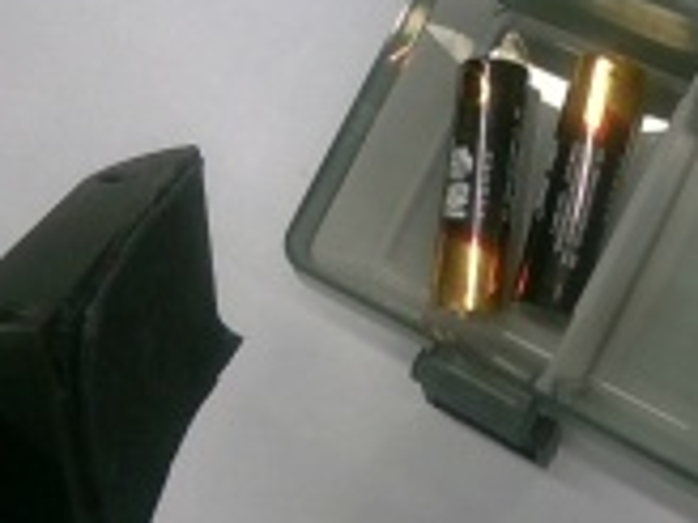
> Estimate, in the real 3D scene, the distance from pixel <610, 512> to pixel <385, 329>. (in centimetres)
6
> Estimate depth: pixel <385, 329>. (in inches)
8
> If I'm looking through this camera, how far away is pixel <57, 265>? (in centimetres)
8
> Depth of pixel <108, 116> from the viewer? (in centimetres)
22
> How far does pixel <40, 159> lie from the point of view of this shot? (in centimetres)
23
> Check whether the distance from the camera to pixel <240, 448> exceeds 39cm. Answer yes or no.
No.
